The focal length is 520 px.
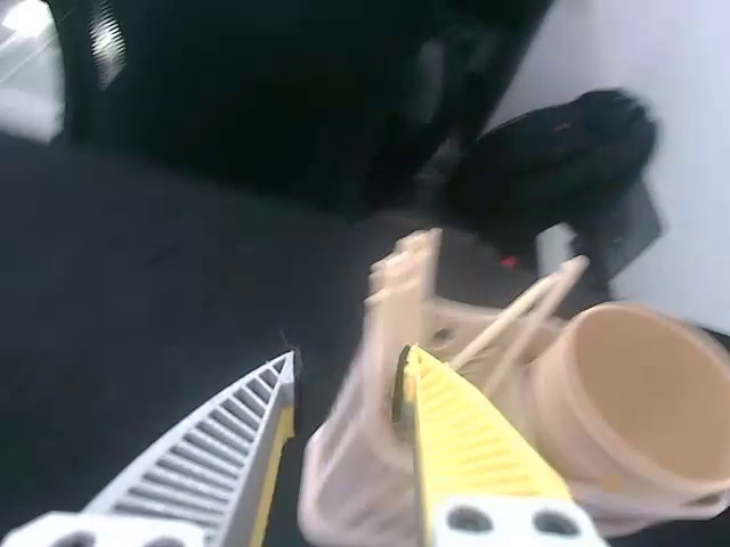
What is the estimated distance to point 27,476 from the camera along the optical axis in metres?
0.285

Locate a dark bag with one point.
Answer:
[558,158]

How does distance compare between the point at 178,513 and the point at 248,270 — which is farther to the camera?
the point at 248,270

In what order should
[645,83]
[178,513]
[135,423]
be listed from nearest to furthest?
[178,513] < [135,423] < [645,83]

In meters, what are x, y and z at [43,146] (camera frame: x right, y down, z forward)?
(-0.251, -0.098, 0.424)

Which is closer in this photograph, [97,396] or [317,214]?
[97,396]

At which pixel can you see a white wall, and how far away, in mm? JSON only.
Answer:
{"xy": [686, 68], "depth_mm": 956}

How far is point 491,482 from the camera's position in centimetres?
8.5

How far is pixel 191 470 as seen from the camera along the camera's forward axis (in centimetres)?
8.4

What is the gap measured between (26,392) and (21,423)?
0.019 meters

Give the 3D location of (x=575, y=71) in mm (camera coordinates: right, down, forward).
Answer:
(485, -425, 1133)

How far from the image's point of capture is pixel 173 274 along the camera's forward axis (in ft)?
1.245

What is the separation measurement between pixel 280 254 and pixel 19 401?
0.195 m

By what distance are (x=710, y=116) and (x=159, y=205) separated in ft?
3.069

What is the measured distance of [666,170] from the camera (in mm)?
985

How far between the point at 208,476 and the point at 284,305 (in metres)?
0.301

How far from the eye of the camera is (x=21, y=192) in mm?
395

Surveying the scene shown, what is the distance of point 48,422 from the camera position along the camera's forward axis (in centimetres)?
30.3

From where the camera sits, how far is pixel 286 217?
436 millimetres
